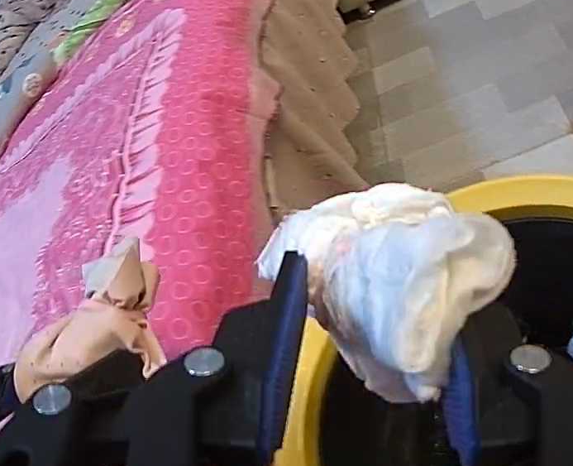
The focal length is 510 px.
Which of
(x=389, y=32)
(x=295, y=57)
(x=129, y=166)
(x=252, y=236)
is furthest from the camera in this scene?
(x=389, y=32)

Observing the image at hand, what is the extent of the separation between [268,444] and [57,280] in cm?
41.7

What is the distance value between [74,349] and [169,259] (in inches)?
7.87

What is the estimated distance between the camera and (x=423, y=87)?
102.3 cm

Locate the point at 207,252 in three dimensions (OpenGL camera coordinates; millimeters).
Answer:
(-59, -15, -379)

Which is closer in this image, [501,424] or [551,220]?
[501,424]

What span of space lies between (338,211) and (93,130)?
0.503 metres

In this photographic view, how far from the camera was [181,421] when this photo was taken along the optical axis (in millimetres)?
73

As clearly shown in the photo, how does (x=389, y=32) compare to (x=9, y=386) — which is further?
(x=389, y=32)

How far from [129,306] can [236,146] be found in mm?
278

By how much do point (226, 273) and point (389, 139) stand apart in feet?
2.333

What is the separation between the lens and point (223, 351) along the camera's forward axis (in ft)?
0.308

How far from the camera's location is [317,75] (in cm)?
76.8

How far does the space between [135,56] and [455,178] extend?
576mm

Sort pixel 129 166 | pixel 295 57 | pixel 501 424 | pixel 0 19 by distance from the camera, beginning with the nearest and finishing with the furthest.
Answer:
pixel 501 424, pixel 129 166, pixel 295 57, pixel 0 19

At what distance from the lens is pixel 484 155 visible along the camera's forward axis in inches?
33.67

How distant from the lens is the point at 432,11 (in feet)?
3.732

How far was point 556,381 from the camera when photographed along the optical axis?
71 millimetres

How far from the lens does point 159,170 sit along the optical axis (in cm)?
43.4

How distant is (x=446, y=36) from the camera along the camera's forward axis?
106.6 centimetres

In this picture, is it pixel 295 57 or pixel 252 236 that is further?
pixel 295 57

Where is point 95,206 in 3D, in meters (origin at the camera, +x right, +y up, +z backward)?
(-0.181, 0.019, -0.457)

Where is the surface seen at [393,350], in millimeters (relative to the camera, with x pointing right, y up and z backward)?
(20, -23, -96)
